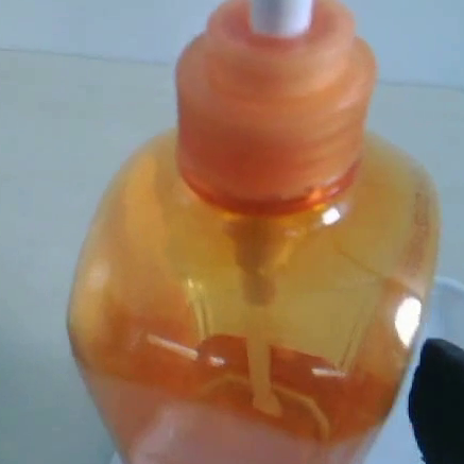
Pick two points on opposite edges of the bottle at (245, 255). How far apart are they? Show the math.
Actual size ~ 24.7 cm
Edges: (100, 206), (422, 315)
Size in pixels = sqrt((422 - 100)**2 + (315 - 206)**2) = 340 px
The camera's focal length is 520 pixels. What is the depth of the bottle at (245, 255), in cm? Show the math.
Distance = focal length * actual size / size in pixels = 520 * 24.7 / 340 = 37.8 cm
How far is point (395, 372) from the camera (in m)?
0.301
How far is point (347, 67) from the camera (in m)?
0.495
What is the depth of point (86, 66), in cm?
57.0
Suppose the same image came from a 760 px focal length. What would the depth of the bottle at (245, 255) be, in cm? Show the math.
Distance = focal length * actual size / size in pixels = 760 * 24.7 / 340 = 55.2 cm
